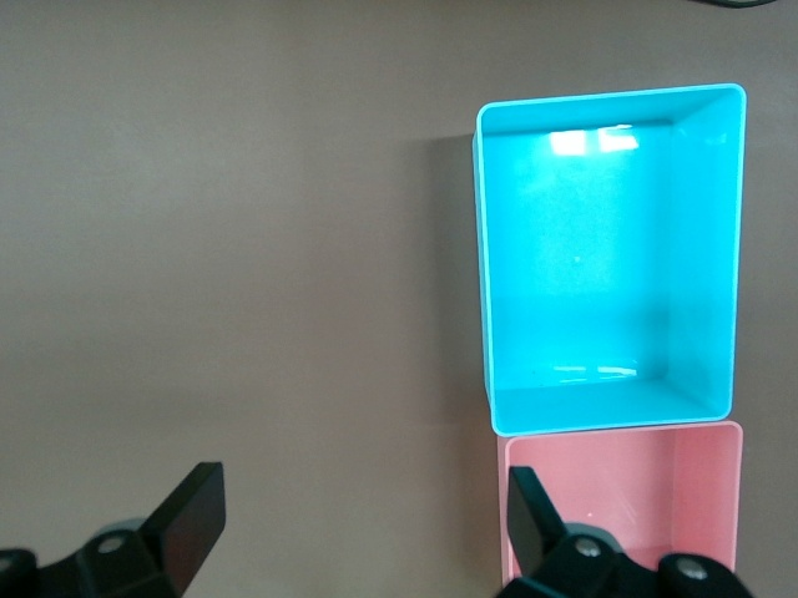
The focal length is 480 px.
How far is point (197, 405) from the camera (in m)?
0.582
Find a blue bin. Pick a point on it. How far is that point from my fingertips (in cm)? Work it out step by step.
Where the fingertips would meet: pixel (370, 476), depth ≈ 16.4 cm
Blue bin: pixel (611, 192), depth ≈ 54.0 cm
Forward = object depth − fingertip depth = 54.0 − 16.4 = 37.6 cm
Right of the fingertips ≈ 24.6 cm
Down from the fingertips ≈ -18.2 cm
Total distance = √(forward² + right² + down²) = √(37.6² + 24.6² + (-18.2)²) = 48.5 cm
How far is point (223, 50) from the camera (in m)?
0.514
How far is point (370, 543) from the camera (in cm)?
61.2
